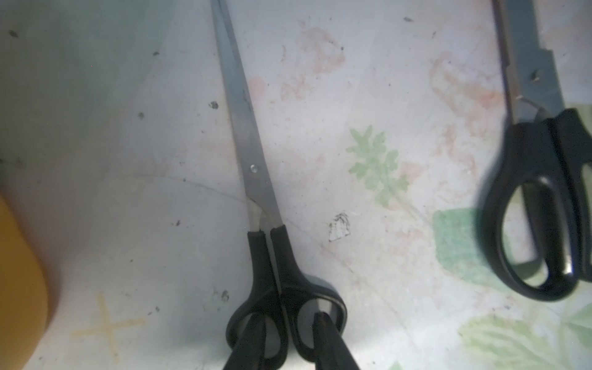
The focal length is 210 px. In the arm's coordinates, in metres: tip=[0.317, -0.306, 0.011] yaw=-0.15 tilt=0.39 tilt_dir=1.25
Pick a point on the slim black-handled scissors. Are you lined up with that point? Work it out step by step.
Slim black-handled scissors: at (280, 294)
Spot straight below the gripper: (290, 311)
Gap right in the picture ≈ -0.005 m
Gap up in the picture ≈ 0.010 m
Picture right, in the arm's axes = (cos(yaw), sin(yaw)) = (cos(-0.15), sin(-0.15)) = (0.989, -0.149)
Picture up, in the arm's axes = (-sin(yaw), cos(yaw)) = (0.149, 0.989)
Move = gap right · picture right + gap up · picture up = -0.005 · (0.989, -0.149) + 0.010 · (0.149, 0.989) = (-0.003, 0.011) m
Target = tip + move = (0.317, -0.306) + (-0.003, 0.011) = (0.314, -0.295) m
Distance to move = √((-0.003)² + 0.011²) = 0.011 m
Lined up (within 0.02 m)? 0.011 < 0.02, so yes
